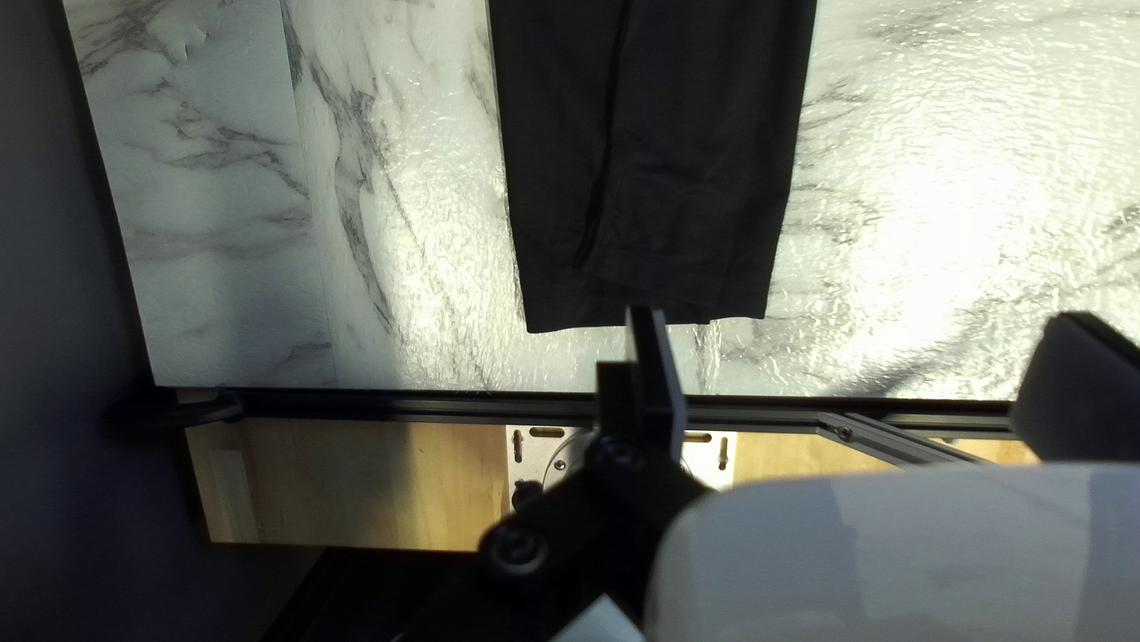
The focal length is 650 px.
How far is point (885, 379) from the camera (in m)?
0.494
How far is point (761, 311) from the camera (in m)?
0.476
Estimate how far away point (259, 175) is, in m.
0.481
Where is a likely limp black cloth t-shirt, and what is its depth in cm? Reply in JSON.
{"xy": [651, 85], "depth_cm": 43.3}
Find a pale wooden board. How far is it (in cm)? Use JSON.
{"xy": [374, 484], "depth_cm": 57.4}
